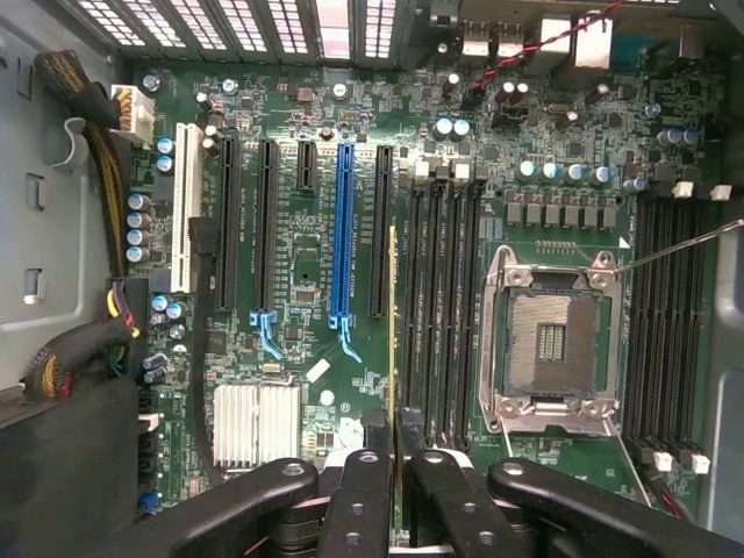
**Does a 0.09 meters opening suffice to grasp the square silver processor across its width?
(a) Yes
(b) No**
a

